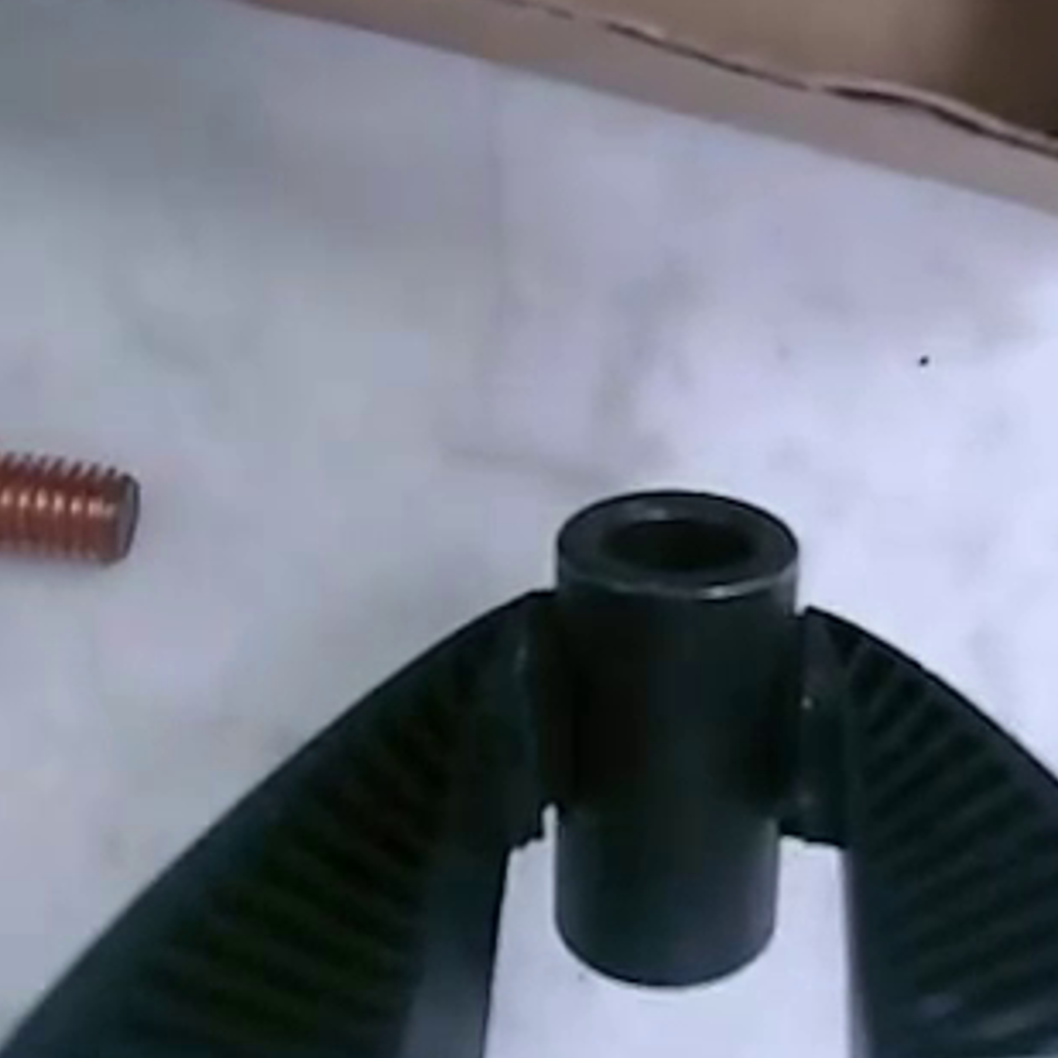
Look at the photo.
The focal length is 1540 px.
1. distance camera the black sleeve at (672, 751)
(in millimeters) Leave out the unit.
123
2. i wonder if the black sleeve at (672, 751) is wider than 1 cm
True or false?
True
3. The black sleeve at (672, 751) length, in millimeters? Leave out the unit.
41
